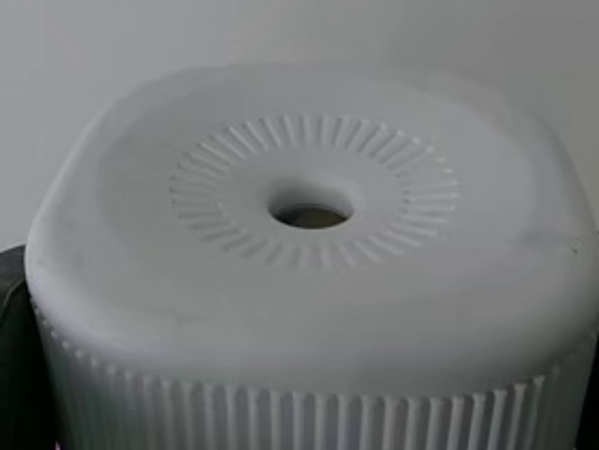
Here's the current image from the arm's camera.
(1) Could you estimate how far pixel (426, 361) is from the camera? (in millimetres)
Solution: 69
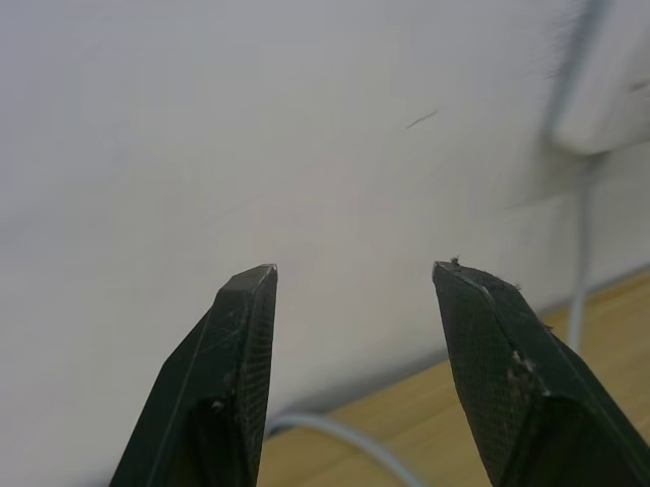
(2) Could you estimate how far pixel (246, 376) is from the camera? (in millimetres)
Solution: 65
